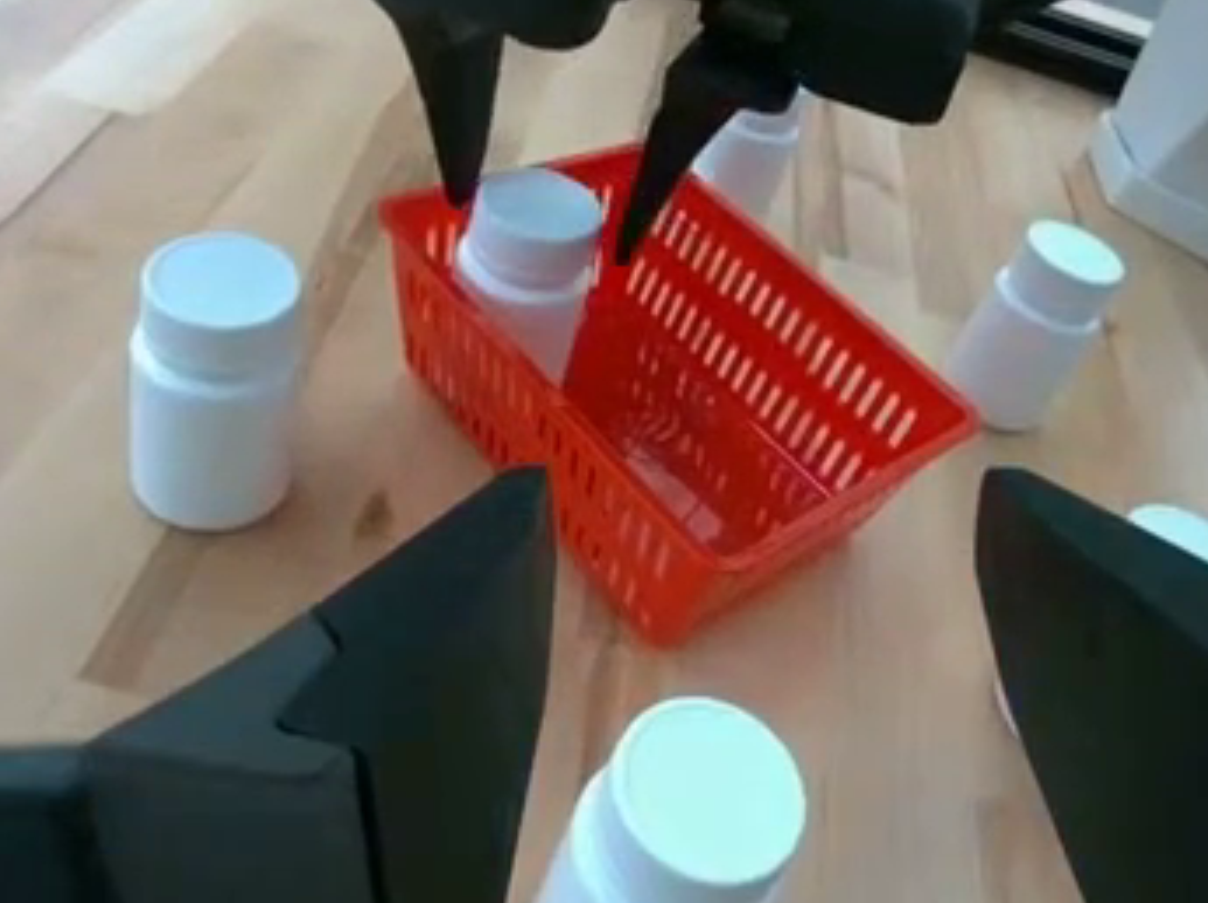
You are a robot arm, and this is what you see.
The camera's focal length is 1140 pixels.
Which sideways nudge to the bottle near (684, 827) is the risky one with the cap near (218, 285) nearby, left or right from the camera's view? left
From the camera's view, the bottle near (684, 827) is on which side of the cap near (218, 285): left or right? right
